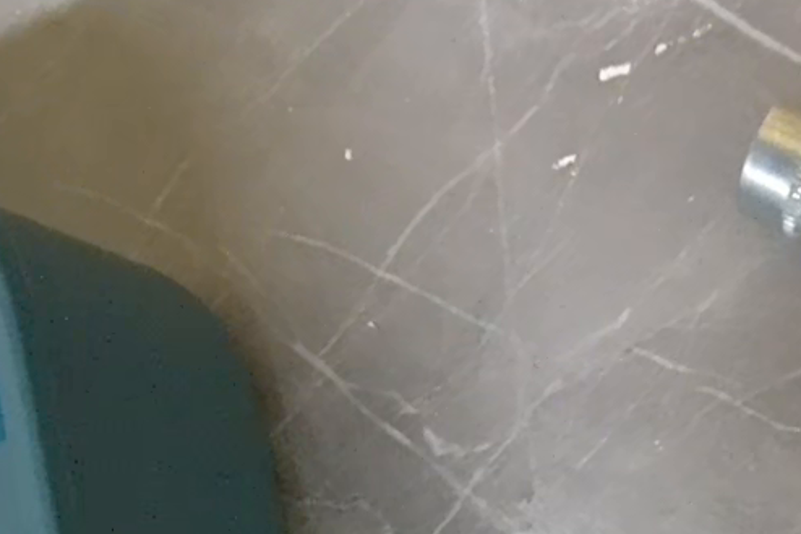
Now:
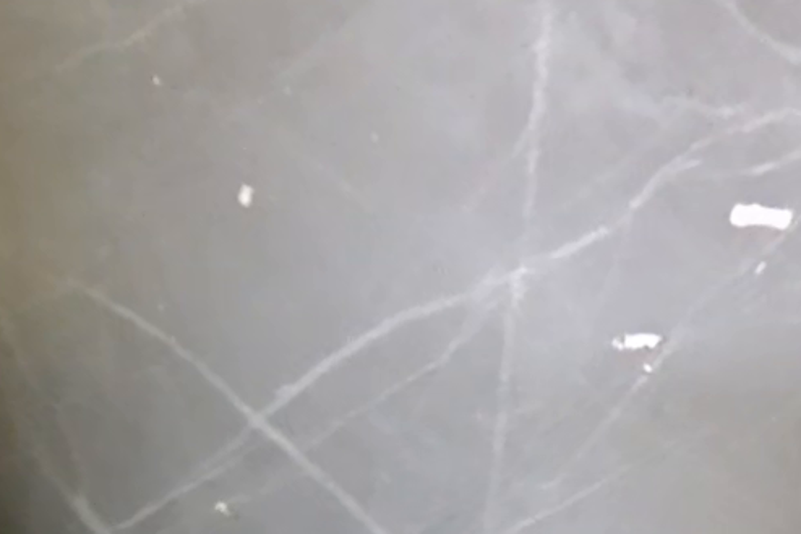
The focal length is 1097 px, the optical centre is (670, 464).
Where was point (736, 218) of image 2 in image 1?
[603, 76]
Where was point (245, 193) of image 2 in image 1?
[348, 153]
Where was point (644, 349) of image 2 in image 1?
[569, 164]
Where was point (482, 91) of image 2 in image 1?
[457, 55]
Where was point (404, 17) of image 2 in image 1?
[409, 30]
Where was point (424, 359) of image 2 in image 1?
[457, 209]
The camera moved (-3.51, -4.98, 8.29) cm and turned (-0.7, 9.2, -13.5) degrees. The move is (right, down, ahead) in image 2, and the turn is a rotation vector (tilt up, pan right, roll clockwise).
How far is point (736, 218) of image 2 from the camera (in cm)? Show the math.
Same point in image 1: (603, 76)
Lens distortion: small, but non-square pixels can throw off triangulation
Depth by eye ≈ 11.4 cm
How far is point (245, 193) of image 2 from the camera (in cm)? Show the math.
Same point in image 1: (348, 153)
Lens distortion: small, but non-square pixels can throw off triangulation
Depth by eye ≈ 12.3 cm
